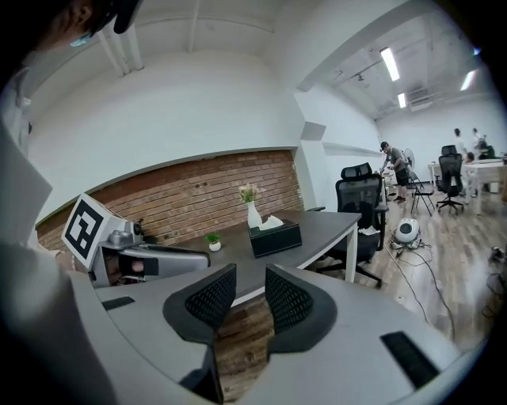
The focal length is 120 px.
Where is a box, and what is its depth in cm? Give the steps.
Pixel: (286, 236)
Edges: (251, 243), (300, 230)
Span in the image = √((300 − 251)² + (243 − 230)²) = 51 px
True span ≈ 20.3 cm
Distance from the camera = focal length × true span / span in the image = 120 × 20.3 / 51 = 47.8 cm
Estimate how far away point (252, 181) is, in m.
1.174
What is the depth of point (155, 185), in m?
0.841
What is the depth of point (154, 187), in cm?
83.6
